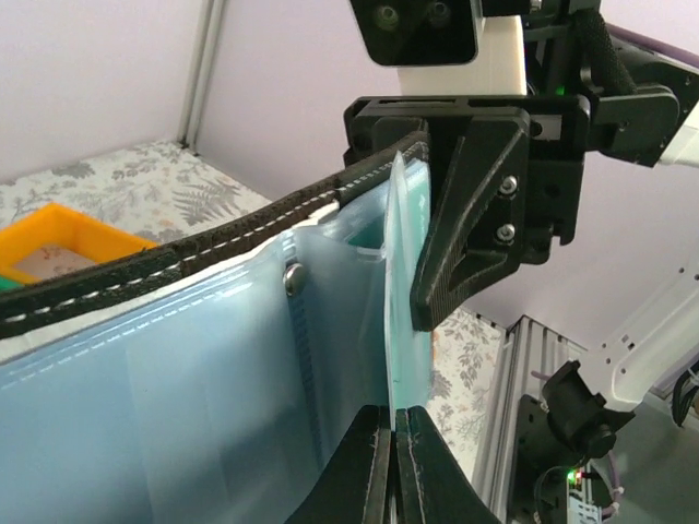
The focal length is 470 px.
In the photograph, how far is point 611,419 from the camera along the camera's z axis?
1.581 ft

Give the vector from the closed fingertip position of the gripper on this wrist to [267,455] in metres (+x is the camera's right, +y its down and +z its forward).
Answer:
(-0.027, 0.009, 0.013)

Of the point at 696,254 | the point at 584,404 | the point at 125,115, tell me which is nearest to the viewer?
the point at 696,254

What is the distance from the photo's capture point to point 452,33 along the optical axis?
163mm

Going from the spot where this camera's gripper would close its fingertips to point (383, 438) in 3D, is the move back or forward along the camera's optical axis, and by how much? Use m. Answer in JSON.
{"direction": "back", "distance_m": 0.019}

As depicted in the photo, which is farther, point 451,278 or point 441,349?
point 441,349

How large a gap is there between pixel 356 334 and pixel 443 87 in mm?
123

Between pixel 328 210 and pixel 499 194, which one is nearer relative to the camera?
pixel 328 210

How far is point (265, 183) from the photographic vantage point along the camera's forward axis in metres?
0.93

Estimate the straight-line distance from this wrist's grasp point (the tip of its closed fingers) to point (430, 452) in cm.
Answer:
2.6

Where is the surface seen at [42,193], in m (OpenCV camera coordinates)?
(-0.409, -0.091, 0.658)

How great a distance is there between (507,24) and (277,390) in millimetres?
146

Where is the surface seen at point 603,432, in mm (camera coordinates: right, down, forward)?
(271, 182, 482)

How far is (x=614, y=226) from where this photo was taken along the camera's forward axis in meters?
0.72

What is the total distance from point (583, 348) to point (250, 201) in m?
0.65

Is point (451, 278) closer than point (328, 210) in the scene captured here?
No

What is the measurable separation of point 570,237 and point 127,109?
0.77 metres

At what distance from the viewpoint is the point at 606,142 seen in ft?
0.81

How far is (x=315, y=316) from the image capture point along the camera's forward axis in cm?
10.9

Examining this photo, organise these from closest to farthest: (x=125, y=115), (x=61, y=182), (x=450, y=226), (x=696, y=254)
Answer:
(x=450, y=226)
(x=696, y=254)
(x=61, y=182)
(x=125, y=115)

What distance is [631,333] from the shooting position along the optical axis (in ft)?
1.51

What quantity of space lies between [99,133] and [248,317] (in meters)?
0.79

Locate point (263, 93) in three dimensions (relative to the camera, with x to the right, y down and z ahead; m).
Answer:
(-0.151, -0.300, 0.853)

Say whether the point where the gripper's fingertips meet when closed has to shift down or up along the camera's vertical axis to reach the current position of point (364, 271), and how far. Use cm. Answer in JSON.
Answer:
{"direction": "up", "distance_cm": 3.2}

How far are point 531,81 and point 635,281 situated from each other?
0.65m

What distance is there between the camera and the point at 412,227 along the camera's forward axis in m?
0.13

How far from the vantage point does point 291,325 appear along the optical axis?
105 mm
